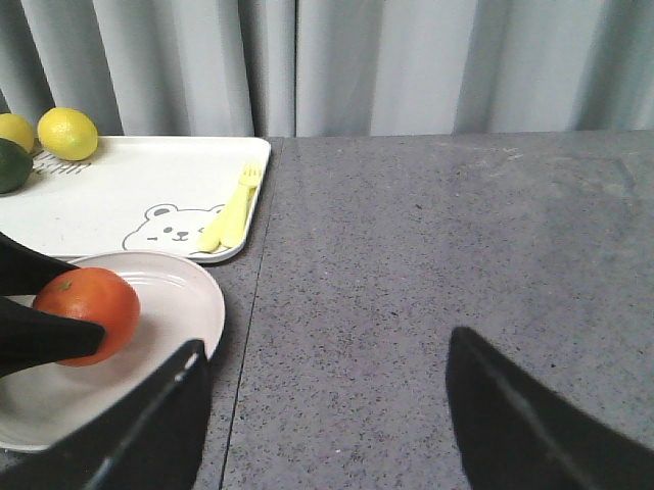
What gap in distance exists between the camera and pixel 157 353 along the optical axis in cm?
40.3

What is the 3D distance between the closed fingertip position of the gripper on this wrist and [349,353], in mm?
289

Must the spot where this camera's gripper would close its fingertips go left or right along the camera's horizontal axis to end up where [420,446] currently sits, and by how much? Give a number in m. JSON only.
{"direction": "right", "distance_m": 0.060}

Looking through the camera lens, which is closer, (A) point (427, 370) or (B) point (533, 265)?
(A) point (427, 370)

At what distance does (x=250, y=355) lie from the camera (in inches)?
15.72

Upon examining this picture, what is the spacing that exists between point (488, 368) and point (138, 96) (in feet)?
2.328

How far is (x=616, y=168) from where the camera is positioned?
0.632 metres

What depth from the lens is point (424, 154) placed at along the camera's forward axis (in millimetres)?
677

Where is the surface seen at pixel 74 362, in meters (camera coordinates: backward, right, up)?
(-0.336, -0.165, -0.086)

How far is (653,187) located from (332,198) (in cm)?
37.7

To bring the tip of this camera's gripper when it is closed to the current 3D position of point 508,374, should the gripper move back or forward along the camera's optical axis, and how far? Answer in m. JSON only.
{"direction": "back", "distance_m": 0.026}

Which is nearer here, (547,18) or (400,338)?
(400,338)

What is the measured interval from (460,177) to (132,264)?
1.291ft

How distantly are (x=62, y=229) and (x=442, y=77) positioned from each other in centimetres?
51.2

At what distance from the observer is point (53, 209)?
0.571m

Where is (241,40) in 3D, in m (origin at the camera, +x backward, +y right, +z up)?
(-0.671, -0.109, 0.256)

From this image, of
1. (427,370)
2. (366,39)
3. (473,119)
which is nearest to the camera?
(427,370)

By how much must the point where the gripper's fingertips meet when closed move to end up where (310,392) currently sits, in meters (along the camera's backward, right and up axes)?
(-0.252, -0.013, -0.085)

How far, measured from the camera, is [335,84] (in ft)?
2.310

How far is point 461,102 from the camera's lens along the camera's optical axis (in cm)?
71.5

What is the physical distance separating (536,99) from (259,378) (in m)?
0.571

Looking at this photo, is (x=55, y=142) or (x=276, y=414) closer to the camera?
(x=276, y=414)

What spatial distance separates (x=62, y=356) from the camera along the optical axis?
1.002 feet

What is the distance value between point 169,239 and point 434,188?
0.310 meters

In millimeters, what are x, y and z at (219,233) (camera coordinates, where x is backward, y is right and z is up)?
(-518, -108, 0)

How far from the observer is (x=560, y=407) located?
79 mm

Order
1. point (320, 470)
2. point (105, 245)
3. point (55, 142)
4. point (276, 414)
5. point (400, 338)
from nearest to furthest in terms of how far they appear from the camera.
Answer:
point (320, 470)
point (276, 414)
point (400, 338)
point (105, 245)
point (55, 142)
